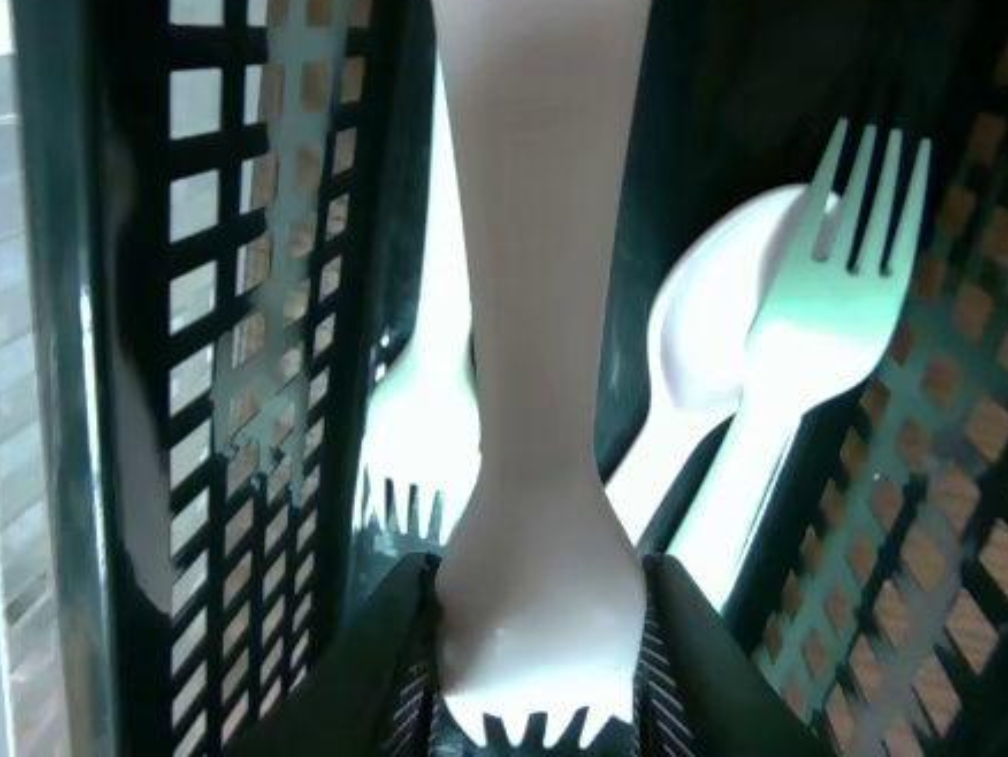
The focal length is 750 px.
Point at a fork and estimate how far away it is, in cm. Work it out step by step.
Position in the image: (825, 323)
Edge pixels: (749, 344), (851, 386)
Span in the image = √((851 - 749)² + (386 - 344)²) = 110 px
Real span ≈ 2.0 cm
Depth = focal length · real span / span in the image = 750 · 2.0 / 110 = 13.6 cm
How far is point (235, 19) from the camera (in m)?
0.089
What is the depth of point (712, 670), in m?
0.067
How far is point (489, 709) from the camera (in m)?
0.090
